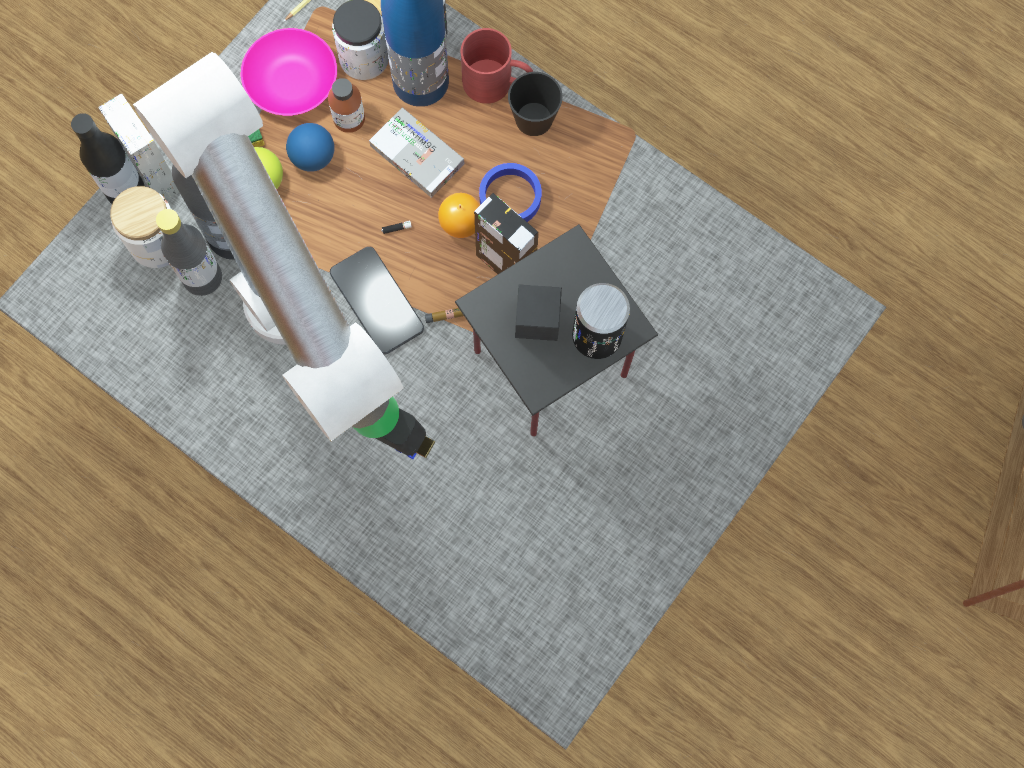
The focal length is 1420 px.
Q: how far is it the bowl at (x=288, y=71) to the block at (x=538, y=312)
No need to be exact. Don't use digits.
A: sixty-seven centimetres
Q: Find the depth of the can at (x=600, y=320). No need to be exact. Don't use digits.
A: one hundred seventy-five centimetres
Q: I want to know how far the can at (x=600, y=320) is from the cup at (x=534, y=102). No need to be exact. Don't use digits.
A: fifty-seven centimetres
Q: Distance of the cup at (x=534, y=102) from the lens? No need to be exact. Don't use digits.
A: two hundred twenty centimetres
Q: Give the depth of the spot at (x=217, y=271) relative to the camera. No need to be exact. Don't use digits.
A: two hundred nine centimetres
